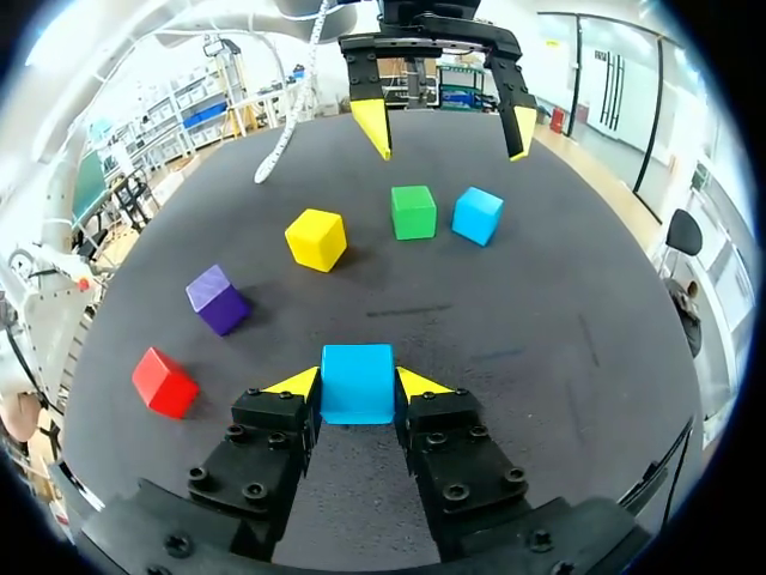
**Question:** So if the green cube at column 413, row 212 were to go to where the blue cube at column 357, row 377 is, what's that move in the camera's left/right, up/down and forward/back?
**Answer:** left by 3.8 cm, down by 8.6 cm, back by 8.0 cm

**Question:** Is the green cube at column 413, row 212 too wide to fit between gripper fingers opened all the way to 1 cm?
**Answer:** yes

